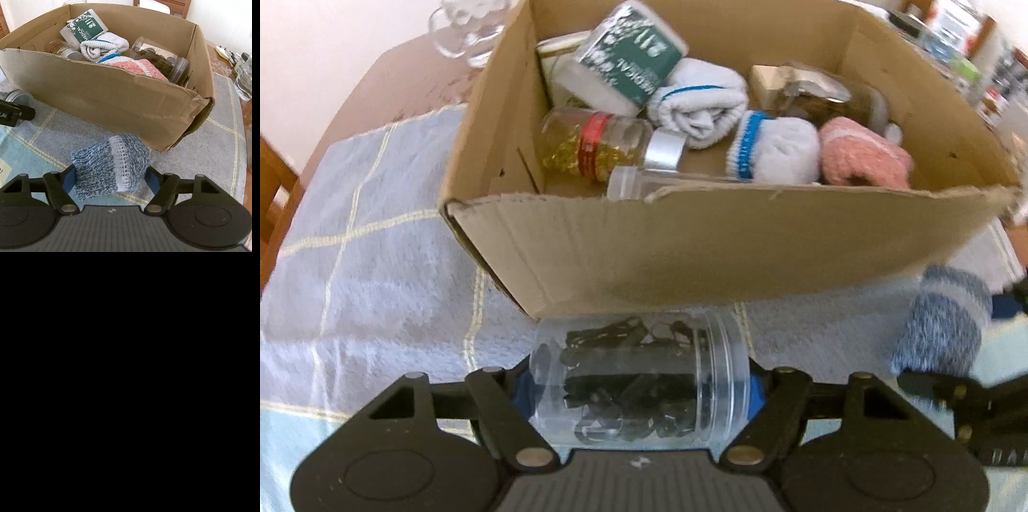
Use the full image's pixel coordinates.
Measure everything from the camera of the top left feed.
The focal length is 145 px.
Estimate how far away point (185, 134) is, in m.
0.13
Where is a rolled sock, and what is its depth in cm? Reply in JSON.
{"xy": [110, 165], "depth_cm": 11.4}
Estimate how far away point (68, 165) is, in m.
0.17
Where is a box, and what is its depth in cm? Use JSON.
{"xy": [117, 96], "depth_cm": 11.4}
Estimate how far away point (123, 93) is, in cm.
10.8
